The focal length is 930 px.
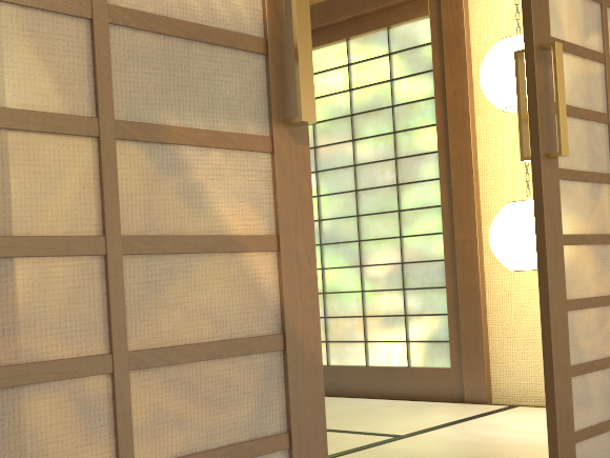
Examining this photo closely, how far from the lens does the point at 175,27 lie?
1.56 metres

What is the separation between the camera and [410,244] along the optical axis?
5.34 m

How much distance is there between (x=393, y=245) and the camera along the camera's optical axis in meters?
5.41

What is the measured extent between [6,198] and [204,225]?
1.24ft

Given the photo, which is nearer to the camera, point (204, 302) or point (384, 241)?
point (204, 302)

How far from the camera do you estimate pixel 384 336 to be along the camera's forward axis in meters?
5.45

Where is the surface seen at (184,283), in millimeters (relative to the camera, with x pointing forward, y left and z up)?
(1535, 199, -91)

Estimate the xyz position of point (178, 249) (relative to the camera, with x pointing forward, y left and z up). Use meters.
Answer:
(1.52, 0.21, -0.03)

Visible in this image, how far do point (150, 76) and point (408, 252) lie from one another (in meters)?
3.93

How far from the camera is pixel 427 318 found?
5.26m

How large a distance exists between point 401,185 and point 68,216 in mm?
4111

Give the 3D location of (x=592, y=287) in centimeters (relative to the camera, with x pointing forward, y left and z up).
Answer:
(270, -82, -17)

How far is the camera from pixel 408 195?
5.35 meters

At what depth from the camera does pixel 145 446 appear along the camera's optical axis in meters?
1.44

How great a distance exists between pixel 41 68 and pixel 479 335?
3.91 metres

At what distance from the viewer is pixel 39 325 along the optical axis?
1320 mm

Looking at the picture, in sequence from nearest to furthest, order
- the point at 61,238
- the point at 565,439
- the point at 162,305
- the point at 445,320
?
1. the point at 61,238
2. the point at 162,305
3. the point at 565,439
4. the point at 445,320

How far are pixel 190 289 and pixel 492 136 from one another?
368cm

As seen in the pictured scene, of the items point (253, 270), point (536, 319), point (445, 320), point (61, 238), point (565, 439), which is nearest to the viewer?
point (61, 238)

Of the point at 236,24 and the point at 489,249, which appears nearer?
the point at 236,24

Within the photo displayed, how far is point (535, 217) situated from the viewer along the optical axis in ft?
8.22

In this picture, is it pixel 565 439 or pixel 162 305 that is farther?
pixel 565 439

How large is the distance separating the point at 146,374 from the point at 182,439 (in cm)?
13
